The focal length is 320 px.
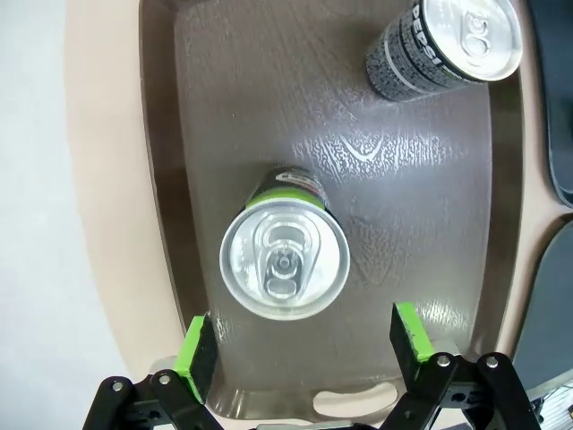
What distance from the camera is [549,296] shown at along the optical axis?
27.6cm

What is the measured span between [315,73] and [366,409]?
306 mm

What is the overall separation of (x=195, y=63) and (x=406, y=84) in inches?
5.79

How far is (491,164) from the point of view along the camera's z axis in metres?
0.234

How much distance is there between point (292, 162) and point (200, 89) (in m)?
0.087

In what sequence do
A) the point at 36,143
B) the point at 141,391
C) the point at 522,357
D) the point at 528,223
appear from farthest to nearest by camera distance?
the point at 522,357, the point at 528,223, the point at 36,143, the point at 141,391

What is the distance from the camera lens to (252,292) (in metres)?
0.133

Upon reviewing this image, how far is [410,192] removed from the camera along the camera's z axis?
23.9 cm

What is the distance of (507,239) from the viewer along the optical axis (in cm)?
23.8

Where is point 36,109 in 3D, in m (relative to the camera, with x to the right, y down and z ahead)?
(-0.229, -0.108, 0.209)

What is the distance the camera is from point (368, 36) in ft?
0.668

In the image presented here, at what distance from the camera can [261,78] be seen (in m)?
0.212

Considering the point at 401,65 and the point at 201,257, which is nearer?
the point at 401,65

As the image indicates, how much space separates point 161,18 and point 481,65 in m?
0.209

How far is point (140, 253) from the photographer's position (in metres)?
0.252

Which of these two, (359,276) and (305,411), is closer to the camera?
(359,276)

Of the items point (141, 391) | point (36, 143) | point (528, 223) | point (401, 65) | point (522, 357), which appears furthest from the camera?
point (522, 357)

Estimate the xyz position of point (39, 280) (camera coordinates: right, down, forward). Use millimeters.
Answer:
(-262, 51, 260)

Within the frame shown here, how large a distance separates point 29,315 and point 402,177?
41.3cm

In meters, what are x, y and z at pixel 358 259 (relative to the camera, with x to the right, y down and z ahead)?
(0.053, 0.023, 0.255)

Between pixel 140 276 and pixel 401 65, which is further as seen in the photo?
pixel 140 276

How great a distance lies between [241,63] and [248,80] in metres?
0.014

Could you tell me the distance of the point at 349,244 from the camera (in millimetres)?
251
